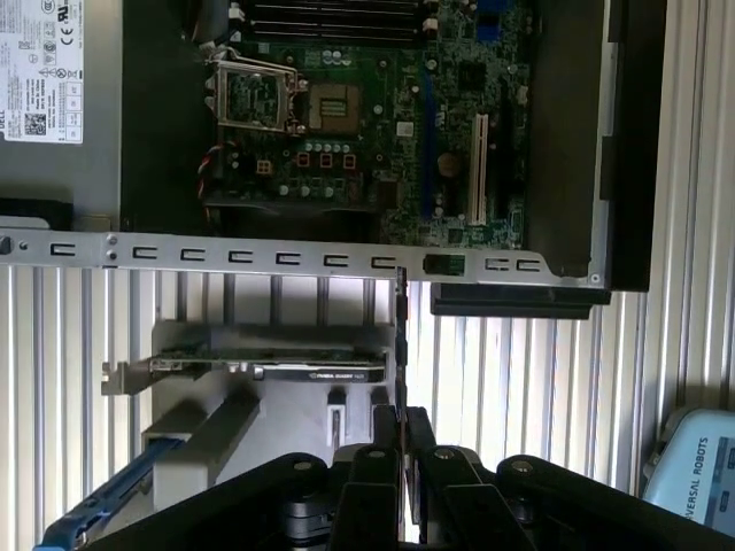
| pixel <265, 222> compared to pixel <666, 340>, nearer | pixel <265, 222> |
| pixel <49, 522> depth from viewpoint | 38.5 centimeters |
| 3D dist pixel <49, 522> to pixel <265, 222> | 36.0 centimeters |
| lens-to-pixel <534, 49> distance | 35.7 centimeters |
